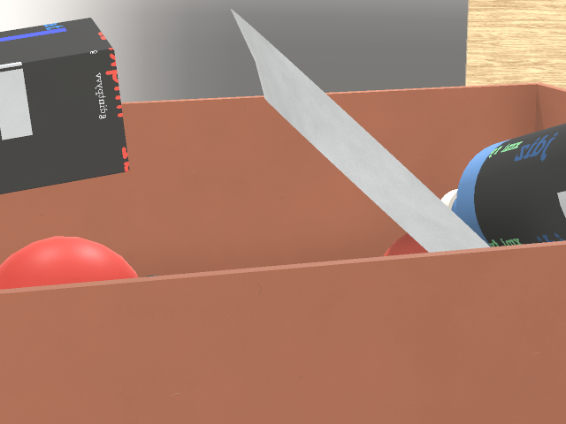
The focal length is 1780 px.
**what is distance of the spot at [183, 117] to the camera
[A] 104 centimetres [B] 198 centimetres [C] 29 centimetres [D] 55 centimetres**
A

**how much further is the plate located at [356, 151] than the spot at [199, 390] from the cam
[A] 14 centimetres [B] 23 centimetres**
A

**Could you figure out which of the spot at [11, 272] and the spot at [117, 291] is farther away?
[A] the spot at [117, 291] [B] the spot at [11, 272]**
B

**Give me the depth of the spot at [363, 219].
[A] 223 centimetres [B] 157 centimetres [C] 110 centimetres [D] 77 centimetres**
C

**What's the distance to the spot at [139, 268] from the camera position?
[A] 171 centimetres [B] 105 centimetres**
B

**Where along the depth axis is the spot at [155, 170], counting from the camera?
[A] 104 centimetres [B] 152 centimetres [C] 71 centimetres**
A

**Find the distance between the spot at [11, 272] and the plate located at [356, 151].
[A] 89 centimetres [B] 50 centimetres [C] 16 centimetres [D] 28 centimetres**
C

